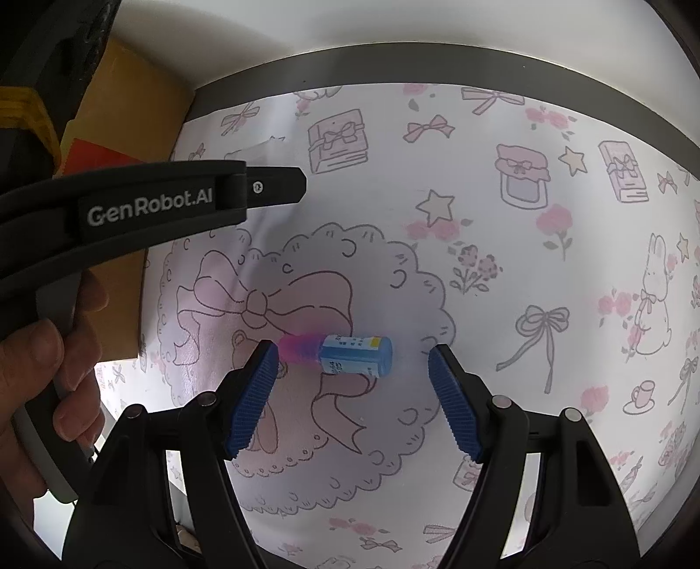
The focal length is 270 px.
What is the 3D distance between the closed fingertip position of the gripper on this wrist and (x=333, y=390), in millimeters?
32

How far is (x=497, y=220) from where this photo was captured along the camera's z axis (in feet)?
0.401

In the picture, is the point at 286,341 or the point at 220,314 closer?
the point at 286,341

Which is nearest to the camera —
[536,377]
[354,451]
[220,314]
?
[536,377]

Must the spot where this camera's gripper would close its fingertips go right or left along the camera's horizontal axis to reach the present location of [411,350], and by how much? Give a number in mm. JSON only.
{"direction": "right", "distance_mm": 31}

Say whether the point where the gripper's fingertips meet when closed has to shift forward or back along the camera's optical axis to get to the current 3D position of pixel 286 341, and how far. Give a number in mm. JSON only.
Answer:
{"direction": "forward", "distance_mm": 20}

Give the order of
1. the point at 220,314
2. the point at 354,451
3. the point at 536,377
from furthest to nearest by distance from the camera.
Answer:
the point at 220,314 > the point at 354,451 > the point at 536,377

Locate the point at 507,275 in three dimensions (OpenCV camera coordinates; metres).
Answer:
(0.080, -0.001, 0.119)

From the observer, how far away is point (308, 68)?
171 mm

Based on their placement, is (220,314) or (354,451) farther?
(220,314)

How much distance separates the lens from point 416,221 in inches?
5.36

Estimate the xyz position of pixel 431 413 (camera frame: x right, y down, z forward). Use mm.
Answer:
(44, 72, 125)

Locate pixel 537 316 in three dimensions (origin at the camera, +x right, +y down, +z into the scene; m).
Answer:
(0.096, 0.020, 0.112)

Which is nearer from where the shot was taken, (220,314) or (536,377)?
(536,377)

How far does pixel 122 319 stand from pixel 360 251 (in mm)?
234

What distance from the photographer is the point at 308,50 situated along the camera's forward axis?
0.165 metres

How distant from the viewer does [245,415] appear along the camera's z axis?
75 mm

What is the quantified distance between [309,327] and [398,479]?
4.25 inches

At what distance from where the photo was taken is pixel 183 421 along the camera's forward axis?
5.9 cm

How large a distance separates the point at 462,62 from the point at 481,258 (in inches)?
5.53

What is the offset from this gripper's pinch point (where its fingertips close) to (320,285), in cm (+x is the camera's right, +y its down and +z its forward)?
(-1.7, -3.2, 2.2)

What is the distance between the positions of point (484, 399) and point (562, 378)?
3.01 inches

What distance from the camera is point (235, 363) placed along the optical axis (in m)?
0.167

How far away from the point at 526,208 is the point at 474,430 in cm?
11.3

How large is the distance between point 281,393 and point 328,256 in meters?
0.089

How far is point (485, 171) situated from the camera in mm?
125

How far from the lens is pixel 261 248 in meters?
0.166
